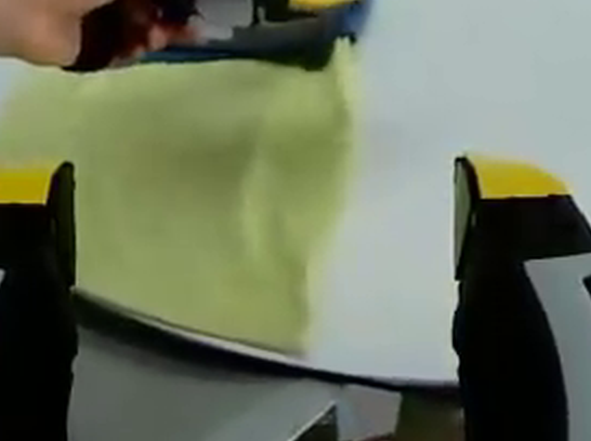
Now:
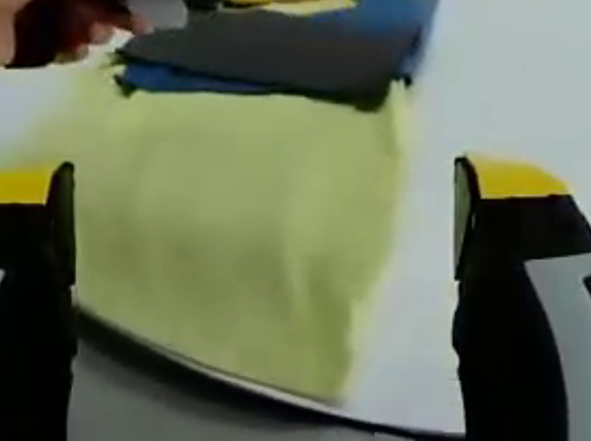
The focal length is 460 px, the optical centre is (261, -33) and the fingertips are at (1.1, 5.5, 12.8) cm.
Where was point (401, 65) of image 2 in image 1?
[345, 24]
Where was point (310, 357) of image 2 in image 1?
[271, 312]
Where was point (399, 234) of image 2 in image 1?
[349, 190]
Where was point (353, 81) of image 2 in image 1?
[299, 42]
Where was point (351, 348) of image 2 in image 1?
[309, 302]
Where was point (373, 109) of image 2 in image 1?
[318, 68]
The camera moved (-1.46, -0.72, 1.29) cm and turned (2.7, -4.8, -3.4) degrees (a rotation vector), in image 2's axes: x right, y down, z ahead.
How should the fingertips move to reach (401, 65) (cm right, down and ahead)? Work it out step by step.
In image 1: (345, 24)
Lens distortion: too large to triangulate
Estimated depth: about 35.5 cm
Right of the camera: about 11.4 cm
Down from the camera: about 8.0 cm
From the fingertips = (right, down, depth) - fingertips = (11.4, 8.0, 35.5) - (1.1, 5.5, 12.8) = (10.3, 2.5, 22.7) cm
If I closed now, would that point be between the fingertips? no
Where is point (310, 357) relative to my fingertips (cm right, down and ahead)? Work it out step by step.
In image 1: (271, 312)
Lens distortion: too large to triangulate
Estimated depth: about 17.1 cm
Right of the camera: about 2.5 cm
Down from the camera: about 20.1 cm
From the fingertips = (right, down, depth) - fingertips = (2.5, 20.1, 17.1) - (1.1, 5.5, 12.8) = (1.4, 14.6, 4.3) cm
If I closed now, would that point be between the fingertips? no
